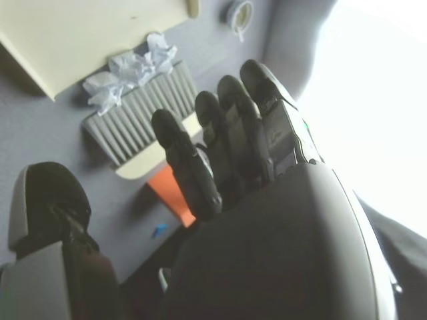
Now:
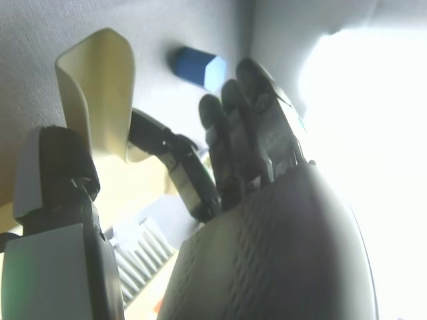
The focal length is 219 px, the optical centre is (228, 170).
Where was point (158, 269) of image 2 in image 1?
[186, 113]
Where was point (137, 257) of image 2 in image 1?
[171, 93]
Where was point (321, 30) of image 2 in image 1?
out of view
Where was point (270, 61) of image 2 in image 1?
out of view
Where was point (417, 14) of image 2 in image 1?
out of view
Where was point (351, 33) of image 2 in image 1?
out of view
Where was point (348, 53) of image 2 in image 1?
out of view
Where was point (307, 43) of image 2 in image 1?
out of view
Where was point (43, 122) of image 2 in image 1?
out of view
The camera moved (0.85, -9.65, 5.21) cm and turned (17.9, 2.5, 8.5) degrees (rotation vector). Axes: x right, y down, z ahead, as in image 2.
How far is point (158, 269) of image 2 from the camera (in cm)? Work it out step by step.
Match in image 1: (186, 113)
Lens distortion: small
Without the rotation = (186, 113) rotated by (-17.9, -2.5, -8.5) degrees = (174, 190)
Parallax in y = 190 - 269 = -79 px
Pixels from centre = 190 - 170 = 20 px
Depth = (focal length * move down - pixels from centre * move ahead) / parallax = (219 * (-9.65) - 20 * 5.21) / (-79) = (-2113.35 - 104.2) / (-79) = -2217.55 / (-79) = 28.1 cm
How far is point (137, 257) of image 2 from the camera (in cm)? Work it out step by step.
Match in image 1: (171, 93)
Lens distortion: small
Without the rotation = (171, 93) rotated by (-17.9, -2.5, -8.5) degrees = (158, 173)
Parallax in y = 173 - 257 = -84 px
Pixels from centre = 173 - 170 = 3 px
Depth = (focal length * move down - pixels from centre * move ahead) / parallax = (219 * (-9.65) - 3 * 5.21) / (-84) = (-2113.35 - 15.63) / (-84) = -2128.98 / (-84) = 25.3 cm
